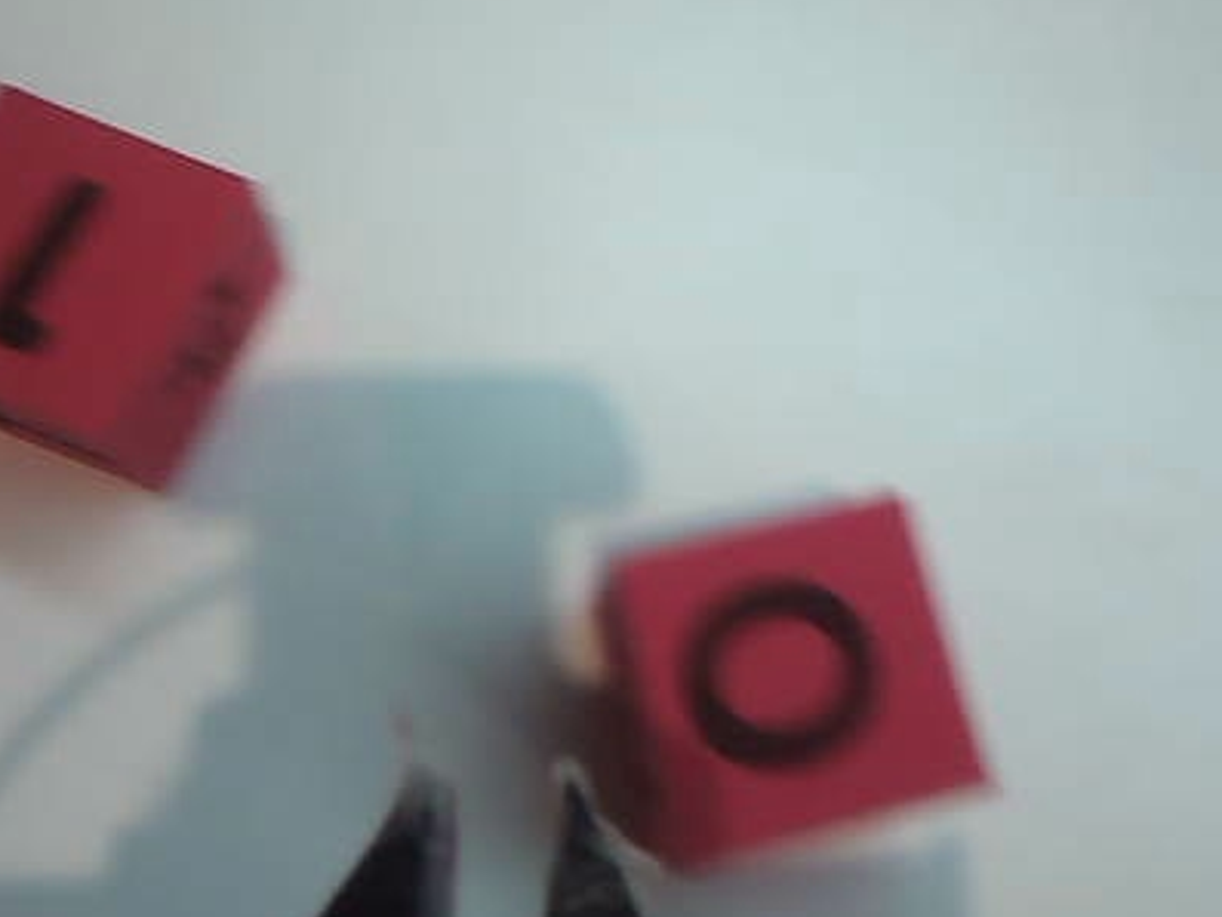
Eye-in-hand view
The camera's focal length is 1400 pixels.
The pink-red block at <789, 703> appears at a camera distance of 0.217m.
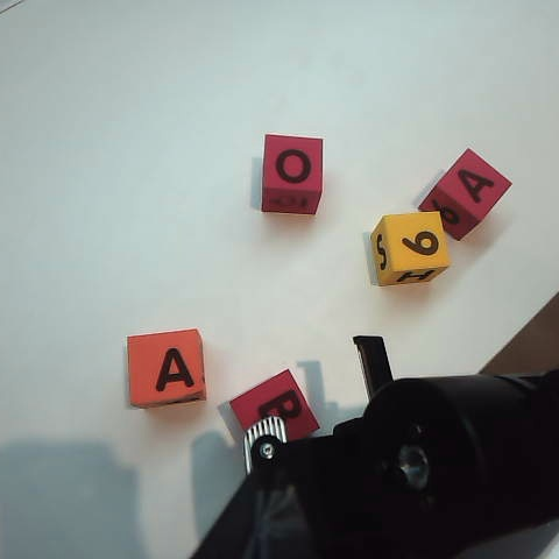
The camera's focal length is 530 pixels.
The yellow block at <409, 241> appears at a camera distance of 0.444m.
